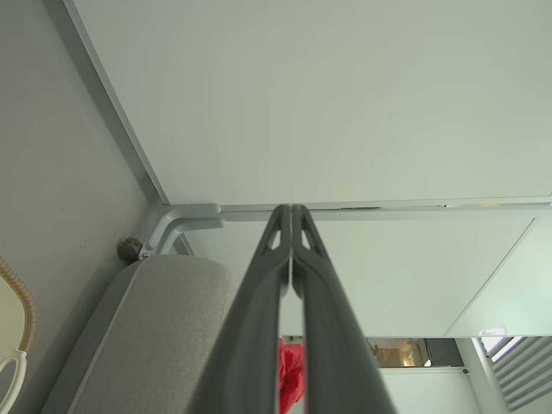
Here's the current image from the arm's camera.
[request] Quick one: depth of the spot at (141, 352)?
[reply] 49.7 cm.
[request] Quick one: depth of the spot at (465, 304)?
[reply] 114.9 cm.
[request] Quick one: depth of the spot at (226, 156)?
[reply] 71.6 cm.
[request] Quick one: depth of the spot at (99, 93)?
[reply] 64.3 cm.
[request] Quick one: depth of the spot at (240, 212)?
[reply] 86.4 cm.
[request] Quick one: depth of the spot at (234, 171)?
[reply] 74.8 cm.
